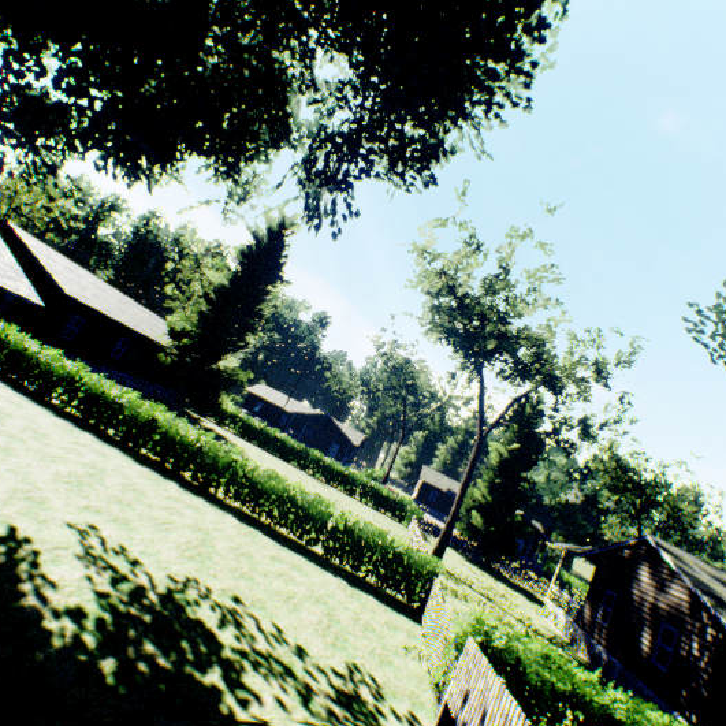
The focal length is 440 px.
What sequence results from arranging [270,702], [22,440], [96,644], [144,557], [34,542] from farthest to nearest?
[22,440], [144,557], [34,542], [270,702], [96,644]

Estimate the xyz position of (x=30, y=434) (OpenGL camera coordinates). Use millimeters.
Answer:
(-10433, -2214, -13824)

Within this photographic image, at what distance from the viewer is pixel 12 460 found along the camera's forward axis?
1127cm

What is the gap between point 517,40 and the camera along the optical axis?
40.4 feet

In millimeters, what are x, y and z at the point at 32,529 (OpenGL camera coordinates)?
(-6411, -3221, -8593)

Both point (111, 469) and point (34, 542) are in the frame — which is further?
point (111, 469)

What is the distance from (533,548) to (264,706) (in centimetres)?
7272

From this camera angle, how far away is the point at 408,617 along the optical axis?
14.9m

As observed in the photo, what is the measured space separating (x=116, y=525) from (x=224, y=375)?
28.6 meters

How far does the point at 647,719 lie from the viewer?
8779mm

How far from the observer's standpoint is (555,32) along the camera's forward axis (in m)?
12.0

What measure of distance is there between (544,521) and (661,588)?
66.5 m

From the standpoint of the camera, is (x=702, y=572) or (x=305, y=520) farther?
(x=702, y=572)

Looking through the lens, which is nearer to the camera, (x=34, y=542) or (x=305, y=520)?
(x=34, y=542)

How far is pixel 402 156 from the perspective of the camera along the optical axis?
12.4 meters

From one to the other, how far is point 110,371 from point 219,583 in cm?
2791

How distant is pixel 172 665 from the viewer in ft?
22.7

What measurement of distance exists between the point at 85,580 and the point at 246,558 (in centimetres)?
544

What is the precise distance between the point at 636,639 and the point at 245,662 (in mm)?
19142

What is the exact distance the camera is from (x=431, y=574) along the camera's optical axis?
52.6ft

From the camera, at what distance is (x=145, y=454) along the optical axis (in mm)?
18429

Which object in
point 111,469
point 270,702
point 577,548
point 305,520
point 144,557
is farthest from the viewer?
point 577,548

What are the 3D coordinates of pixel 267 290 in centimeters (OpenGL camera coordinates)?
(-828, 633, -3774)
